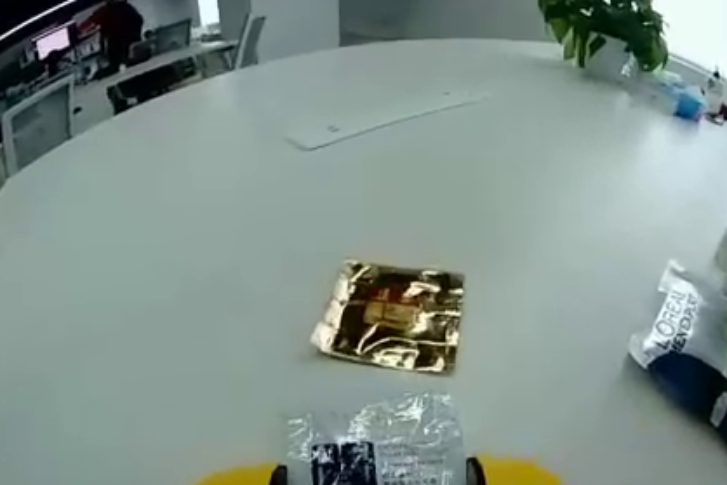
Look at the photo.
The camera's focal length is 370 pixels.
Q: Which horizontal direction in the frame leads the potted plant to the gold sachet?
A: Left
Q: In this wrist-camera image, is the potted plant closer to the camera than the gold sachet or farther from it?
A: Farther
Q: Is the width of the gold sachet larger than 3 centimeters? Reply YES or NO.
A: YES
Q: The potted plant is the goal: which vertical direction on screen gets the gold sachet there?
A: Up
